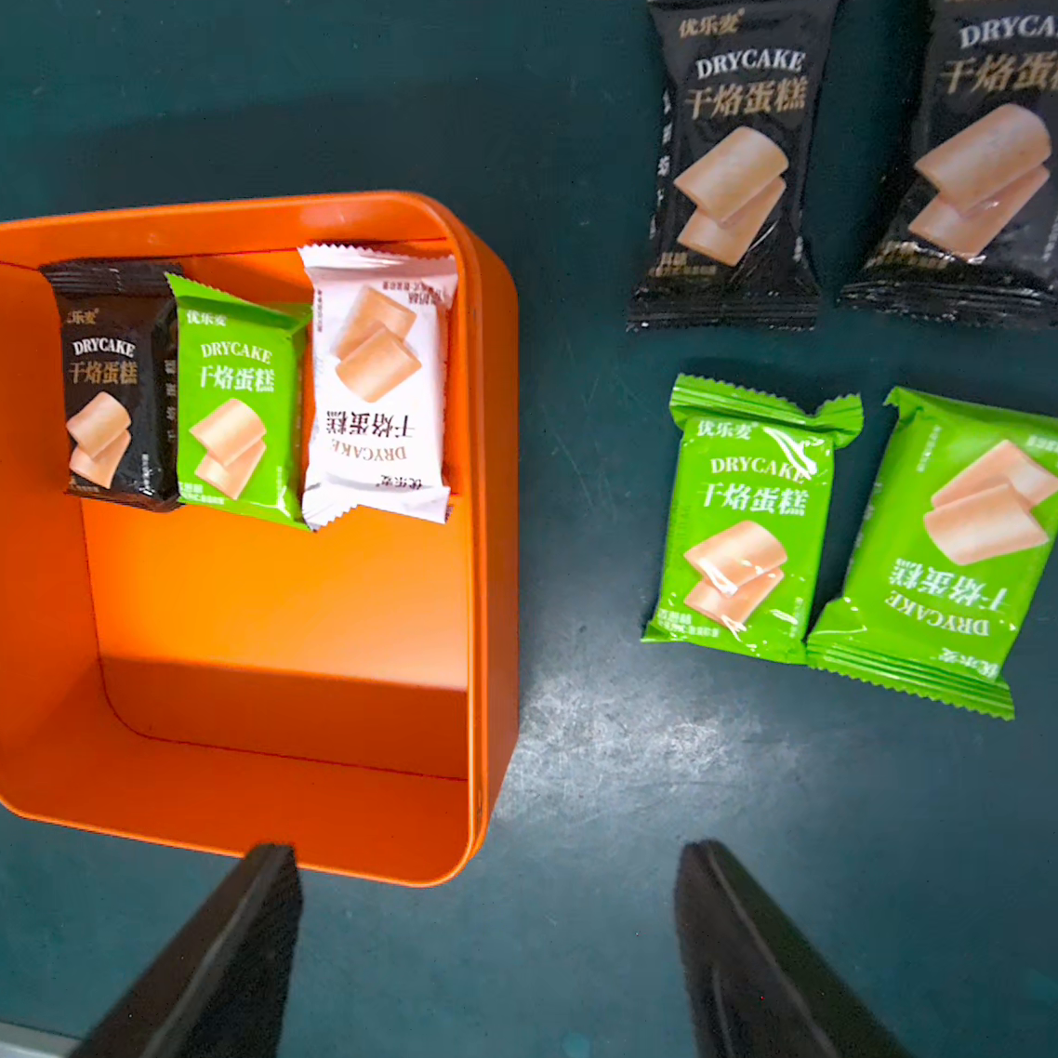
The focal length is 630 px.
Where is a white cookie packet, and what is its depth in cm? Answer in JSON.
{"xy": [381, 294], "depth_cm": 20.2}
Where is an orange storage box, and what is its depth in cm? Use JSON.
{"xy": [232, 681], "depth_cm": 26.1}
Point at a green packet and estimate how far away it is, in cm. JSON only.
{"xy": [983, 471], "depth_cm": 17.3}
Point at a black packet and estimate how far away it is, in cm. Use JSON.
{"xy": [747, 42], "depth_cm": 16.8}
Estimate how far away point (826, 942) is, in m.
0.22
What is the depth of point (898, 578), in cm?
18.2
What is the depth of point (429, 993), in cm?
26.7
